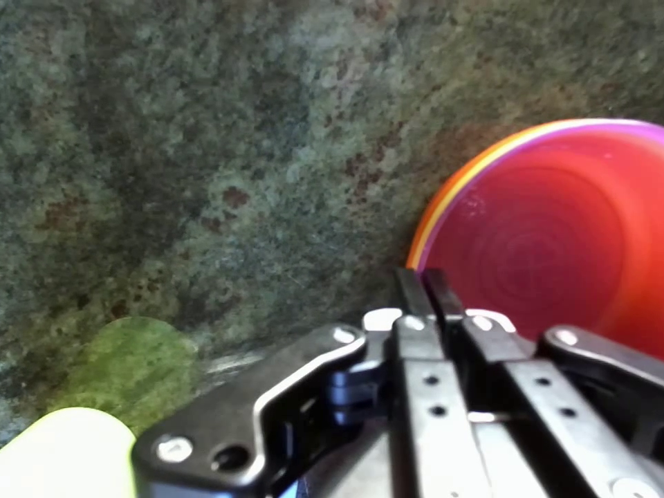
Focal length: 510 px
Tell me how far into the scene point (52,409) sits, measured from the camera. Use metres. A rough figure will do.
~0.24 m.

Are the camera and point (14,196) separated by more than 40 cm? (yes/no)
No.

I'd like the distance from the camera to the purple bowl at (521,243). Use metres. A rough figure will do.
~0.21 m.

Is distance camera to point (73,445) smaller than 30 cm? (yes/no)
Yes.

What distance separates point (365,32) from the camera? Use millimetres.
~206 mm.

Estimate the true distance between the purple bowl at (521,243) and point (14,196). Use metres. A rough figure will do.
~0.21 m.

